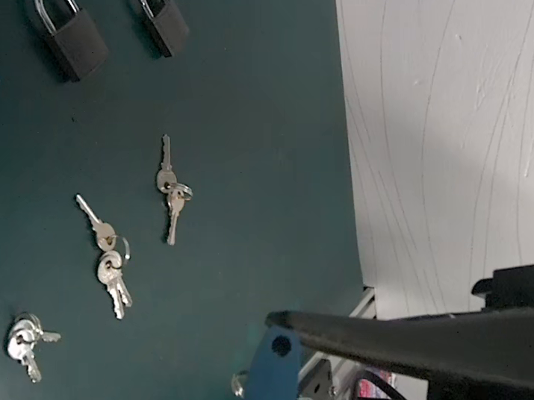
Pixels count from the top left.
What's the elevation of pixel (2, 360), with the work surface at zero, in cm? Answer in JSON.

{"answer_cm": 0.0}

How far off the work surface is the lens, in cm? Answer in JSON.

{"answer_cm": 24.4}

